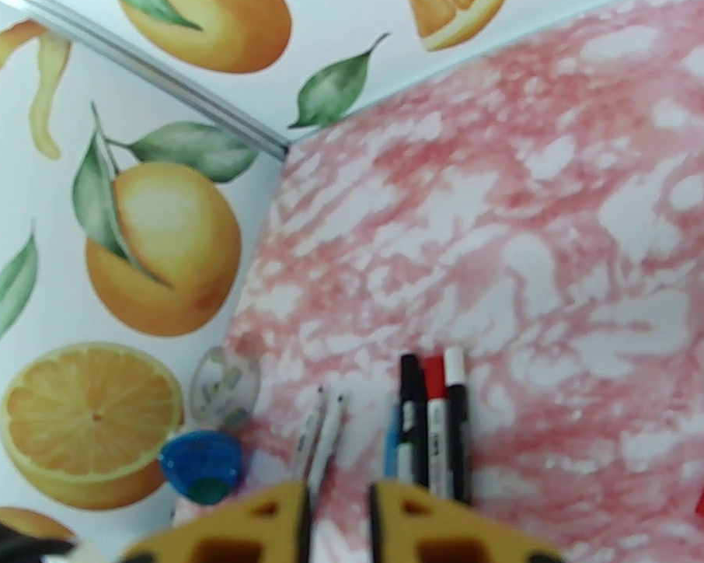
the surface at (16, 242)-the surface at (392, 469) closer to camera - The surface at (392, 469)
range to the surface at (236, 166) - 866 millimeters
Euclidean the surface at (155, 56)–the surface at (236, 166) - 241 millimeters
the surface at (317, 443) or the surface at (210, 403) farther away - The surface at (210, 403)
